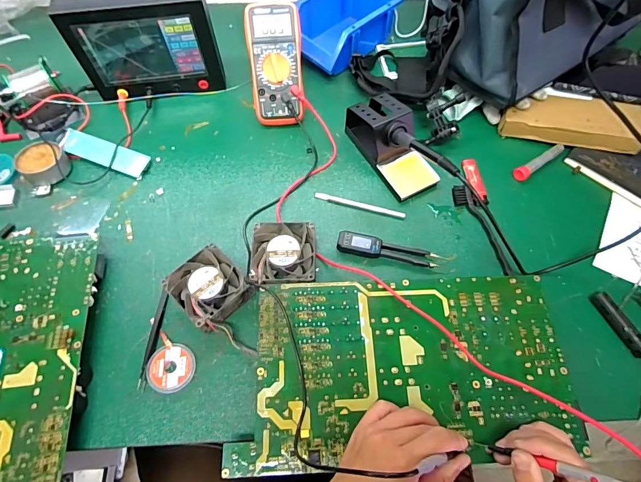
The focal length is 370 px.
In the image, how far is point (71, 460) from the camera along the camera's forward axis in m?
0.829

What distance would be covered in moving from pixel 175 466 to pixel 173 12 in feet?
2.165

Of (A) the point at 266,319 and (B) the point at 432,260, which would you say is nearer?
(A) the point at 266,319

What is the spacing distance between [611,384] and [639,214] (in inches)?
9.81

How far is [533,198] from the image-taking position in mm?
554

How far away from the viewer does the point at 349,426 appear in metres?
0.377

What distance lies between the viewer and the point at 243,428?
410 millimetres

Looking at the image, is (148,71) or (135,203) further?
(148,71)

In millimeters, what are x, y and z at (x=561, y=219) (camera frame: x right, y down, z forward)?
(354, -31, 543)

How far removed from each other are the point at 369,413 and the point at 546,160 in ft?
1.525

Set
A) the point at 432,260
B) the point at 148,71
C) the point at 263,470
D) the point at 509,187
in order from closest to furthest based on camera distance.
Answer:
the point at 263,470 < the point at 432,260 < the point at 509,187 < the point at 148,71

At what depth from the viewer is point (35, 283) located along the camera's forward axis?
1.488ft

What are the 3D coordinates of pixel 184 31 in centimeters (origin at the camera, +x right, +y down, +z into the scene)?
(-20.2, -31.1, 56.4)

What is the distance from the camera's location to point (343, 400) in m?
0.389

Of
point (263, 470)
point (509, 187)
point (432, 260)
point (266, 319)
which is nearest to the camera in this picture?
point (263, 470)

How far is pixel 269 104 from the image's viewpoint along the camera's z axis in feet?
1.962

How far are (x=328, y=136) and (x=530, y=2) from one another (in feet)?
1.030

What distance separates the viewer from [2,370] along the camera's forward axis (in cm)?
40.5

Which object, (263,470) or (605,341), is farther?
(605,341)

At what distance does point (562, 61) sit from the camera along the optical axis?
0.567 metres

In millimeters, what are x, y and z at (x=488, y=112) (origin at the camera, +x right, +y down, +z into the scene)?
(279, -213, 620)

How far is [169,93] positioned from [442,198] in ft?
1.603

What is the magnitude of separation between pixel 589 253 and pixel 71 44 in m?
0.789
